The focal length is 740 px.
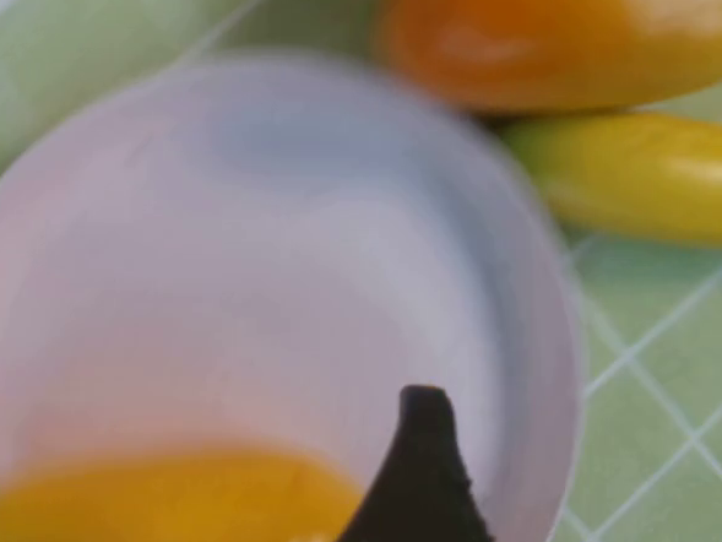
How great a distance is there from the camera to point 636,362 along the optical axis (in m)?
0.242

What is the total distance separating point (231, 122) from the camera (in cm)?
20.1

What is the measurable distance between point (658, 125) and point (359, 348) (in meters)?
0.106

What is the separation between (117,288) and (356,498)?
9.4cm

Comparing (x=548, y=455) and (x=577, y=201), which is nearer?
(x=577, y=201)

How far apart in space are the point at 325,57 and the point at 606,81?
3.09 inches

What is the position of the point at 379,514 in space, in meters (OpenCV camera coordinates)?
(0.002, 0.023, 0.071)

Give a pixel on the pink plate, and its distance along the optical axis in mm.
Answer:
(273, 266), 219 mm

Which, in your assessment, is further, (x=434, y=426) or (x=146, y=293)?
(x=146, y=293)

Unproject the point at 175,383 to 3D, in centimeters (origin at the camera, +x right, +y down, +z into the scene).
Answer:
(-5.5, 3.3, 21.9)

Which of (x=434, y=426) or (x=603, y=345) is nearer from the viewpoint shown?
(x=434, y=426)

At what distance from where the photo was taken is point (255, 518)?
202mm

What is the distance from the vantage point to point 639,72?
178 millimetres

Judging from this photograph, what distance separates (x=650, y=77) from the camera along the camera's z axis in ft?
0.588

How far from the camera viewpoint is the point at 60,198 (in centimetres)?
19.9

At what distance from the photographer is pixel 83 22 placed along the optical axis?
8.01 inches

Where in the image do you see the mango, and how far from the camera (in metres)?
(151, 511), 0.196 metres

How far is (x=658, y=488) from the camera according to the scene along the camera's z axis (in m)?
0.249

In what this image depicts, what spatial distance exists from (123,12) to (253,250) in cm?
7.3
